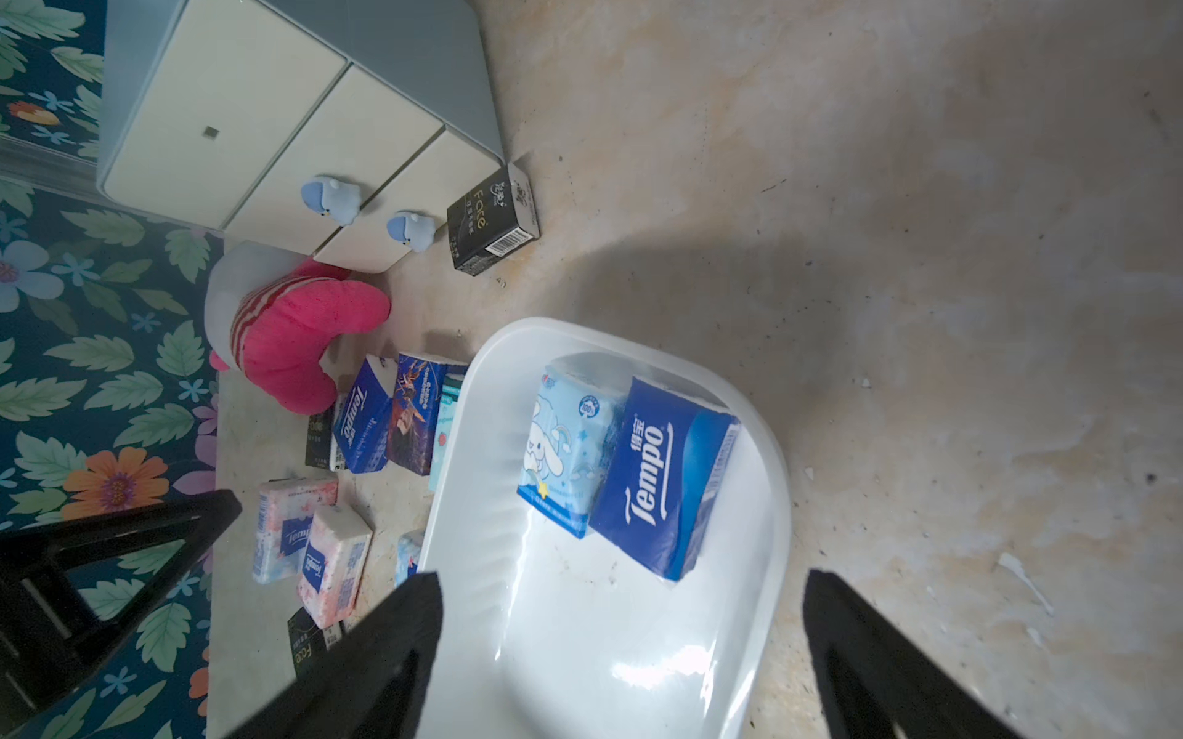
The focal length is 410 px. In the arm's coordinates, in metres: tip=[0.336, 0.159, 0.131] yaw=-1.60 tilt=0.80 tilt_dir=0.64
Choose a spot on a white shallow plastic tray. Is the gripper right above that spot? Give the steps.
White shallow plastic tray: pixel (581, 648)
Spot straight below the gripper: (744, 508)
Offset right in the image: about -0.096 m
Offset up in the image: about -0.083 m
Image right, in the arm's axes = (cos(yaw), sin(yaw)) = (cos(-1.60), sin(-1.60)) = (-0.029, -1.000)
Image up, in the arm's axes = (-sin(yaw), cos(yaw)) = (1.000, -0.029)
Move = offset right * image right + offset up * image up = -0.096 * (-0.029, -1.000) + (-0.083) * (1.000, -0.029) = (-0.080, 0.098) m
New position = tip + move = (0.336, 0.159) + (-0.080, 0.098) = (0.256, 0.257) m
Distance to move = sqrt((-0.080)^2 + 0.098^2) = 0.127 m
Lined up (within 0.02 m)? 0.127 >= 0.02, so no
